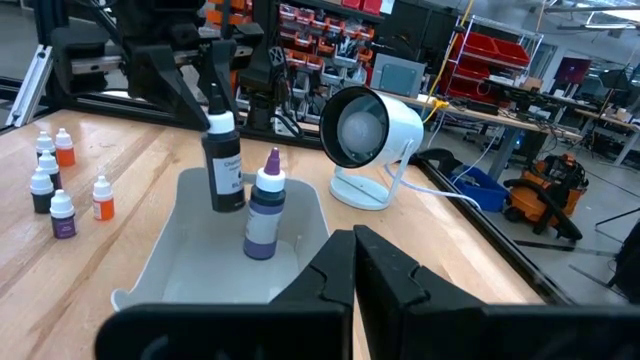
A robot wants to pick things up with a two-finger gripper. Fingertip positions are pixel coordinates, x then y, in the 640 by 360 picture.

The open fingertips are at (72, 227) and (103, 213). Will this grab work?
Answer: No

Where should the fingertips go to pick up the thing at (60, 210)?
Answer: [[37, 226], [88, 218]]

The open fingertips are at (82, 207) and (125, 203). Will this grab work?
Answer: Yes

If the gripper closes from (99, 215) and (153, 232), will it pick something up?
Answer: No

